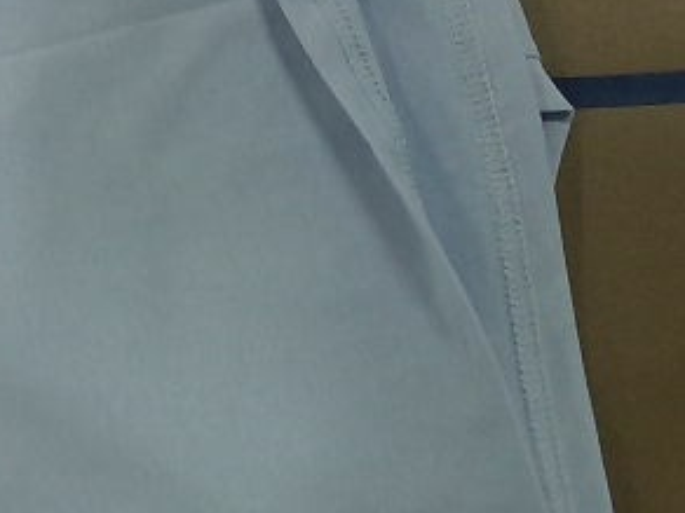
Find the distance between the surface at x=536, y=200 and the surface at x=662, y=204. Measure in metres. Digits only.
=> 0.036
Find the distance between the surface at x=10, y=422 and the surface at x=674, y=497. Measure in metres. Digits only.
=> 0.203
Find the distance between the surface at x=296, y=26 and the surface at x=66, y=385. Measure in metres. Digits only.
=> 0.134
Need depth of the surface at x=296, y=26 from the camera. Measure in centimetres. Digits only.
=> 34.0
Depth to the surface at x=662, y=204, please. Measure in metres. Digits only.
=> 0.312
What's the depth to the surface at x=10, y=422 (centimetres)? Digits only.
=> 34.6
